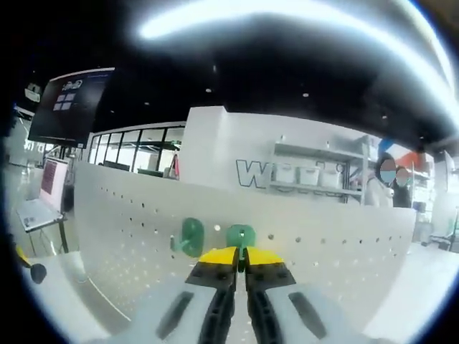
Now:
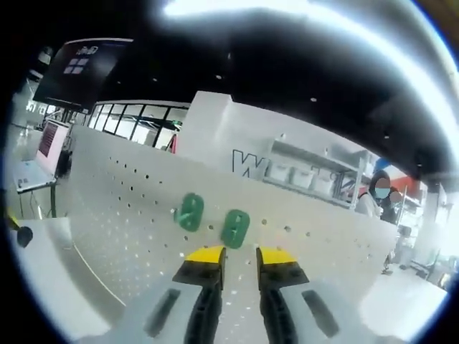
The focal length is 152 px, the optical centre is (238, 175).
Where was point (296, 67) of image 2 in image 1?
[282, 66]
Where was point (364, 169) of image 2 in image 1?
[368, 154]
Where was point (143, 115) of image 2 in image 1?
[141, 140]
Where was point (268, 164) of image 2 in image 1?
[273, 168]
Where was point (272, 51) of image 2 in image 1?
[255, 55]
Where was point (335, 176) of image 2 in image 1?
[341, 167]
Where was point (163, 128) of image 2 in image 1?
[163, 150]
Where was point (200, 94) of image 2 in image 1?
[193, 110]
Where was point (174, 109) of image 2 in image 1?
[171, 129]
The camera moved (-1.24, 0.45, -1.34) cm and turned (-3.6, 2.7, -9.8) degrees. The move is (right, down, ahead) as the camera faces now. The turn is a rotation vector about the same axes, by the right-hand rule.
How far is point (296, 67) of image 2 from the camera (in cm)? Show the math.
Same point in image 1: (282, 66)
Lens distortion: too large to triangulate
Depth by eye ≈ 154.6 cm
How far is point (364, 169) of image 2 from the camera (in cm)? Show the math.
Same point in image 1: (368, 154)
Lens distortion: too large to triangulate
Depth by eye ≈ 186.5 cm
